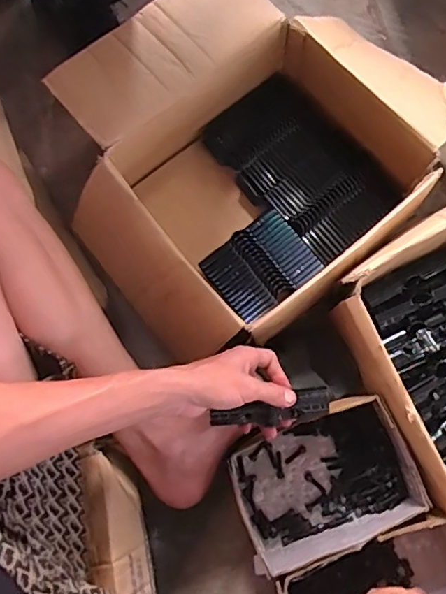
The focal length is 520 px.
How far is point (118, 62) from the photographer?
62.6 centimetres

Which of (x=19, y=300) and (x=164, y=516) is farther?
(x=164, y=516)

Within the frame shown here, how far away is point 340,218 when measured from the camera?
704 mm

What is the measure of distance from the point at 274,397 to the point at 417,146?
0.36 meters

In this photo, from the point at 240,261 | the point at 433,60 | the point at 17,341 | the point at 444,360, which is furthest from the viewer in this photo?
the point at 433,60

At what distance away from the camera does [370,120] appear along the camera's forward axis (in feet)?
2.14

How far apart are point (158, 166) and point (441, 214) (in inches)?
15.57

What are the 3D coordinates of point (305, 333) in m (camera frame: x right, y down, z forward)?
(0.108, 0.046, 0.668)

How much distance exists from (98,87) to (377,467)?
58.2cm

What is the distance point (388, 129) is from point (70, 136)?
0.45m

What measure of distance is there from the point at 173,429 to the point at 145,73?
16.76 inches

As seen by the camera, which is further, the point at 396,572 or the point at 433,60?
the point at 433,60

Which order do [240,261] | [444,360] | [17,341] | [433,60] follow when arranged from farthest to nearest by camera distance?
[433,60], [240,261], [444,360], [17,341]

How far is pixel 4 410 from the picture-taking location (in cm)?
43.6

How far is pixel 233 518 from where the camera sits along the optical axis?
676mm

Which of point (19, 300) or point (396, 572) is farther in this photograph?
point (396, 572)

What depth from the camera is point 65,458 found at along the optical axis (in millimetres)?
541

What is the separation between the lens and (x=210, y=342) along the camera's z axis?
633mm

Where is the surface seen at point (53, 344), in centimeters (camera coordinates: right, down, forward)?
(-16.3, 4.4, 51.7)

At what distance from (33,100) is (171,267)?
1.327 ft

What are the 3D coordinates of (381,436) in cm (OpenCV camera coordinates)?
(19.9, 17.3, 65.5)

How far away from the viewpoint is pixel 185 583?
66.8 cm

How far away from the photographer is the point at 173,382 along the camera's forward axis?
501 mm
